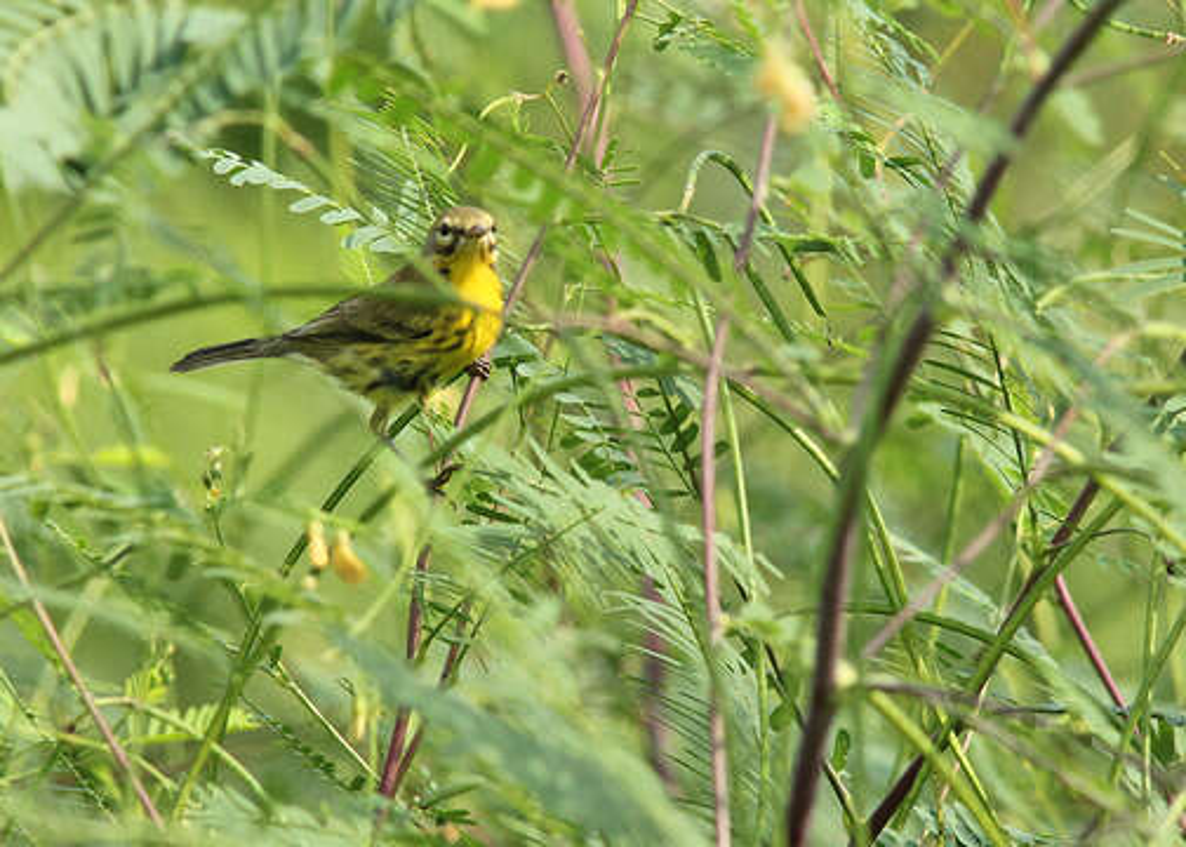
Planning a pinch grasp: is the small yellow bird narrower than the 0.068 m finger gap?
yes
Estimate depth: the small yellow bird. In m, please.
0.787
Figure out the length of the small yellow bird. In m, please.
0.110
